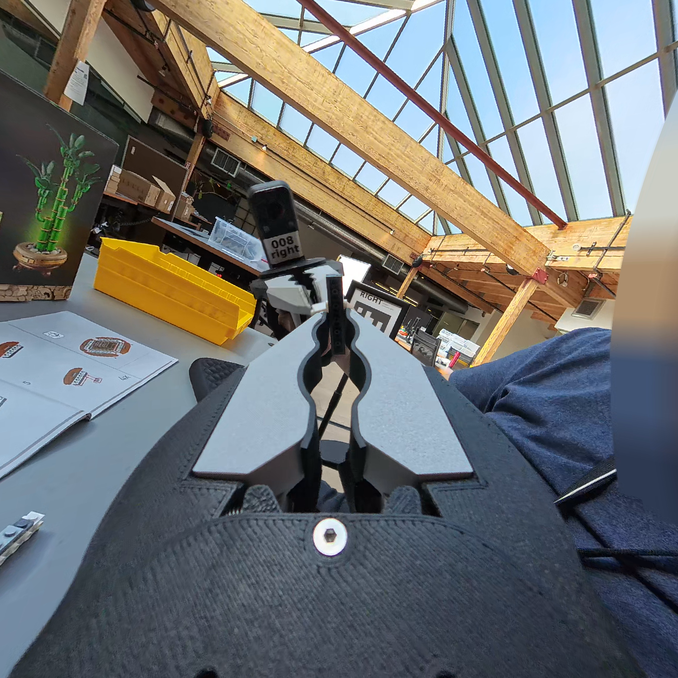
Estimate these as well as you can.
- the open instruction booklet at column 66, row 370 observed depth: 0.33 m.
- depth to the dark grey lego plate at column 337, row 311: 0.14 m.
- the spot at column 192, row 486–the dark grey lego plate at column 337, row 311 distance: 0.09 m.
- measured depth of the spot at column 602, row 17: 3.53 m.
